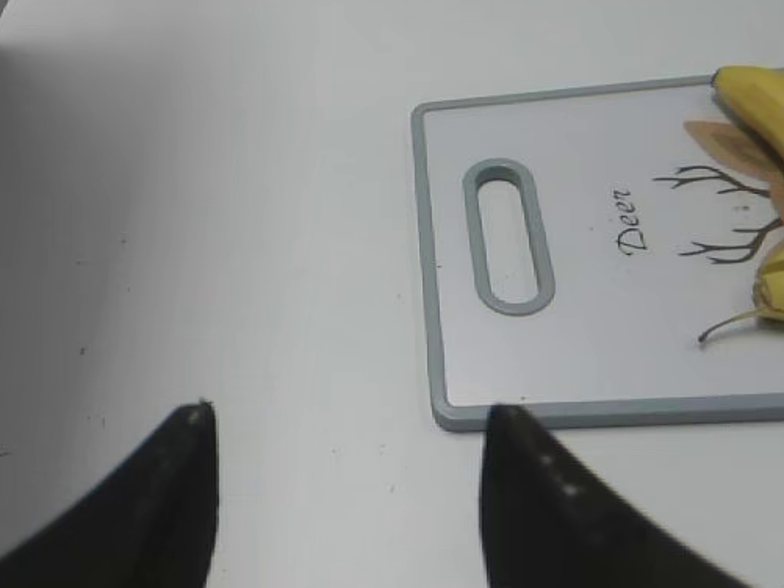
Is the cutting board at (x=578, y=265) to the gripper's left or to its right? Tell me briefly.

It's right for the cutting board.

If we only count the gripper's forward direction, how far is the cutting board from the fingertips? Tell me briefly.

0.270 metres along the approach axis.

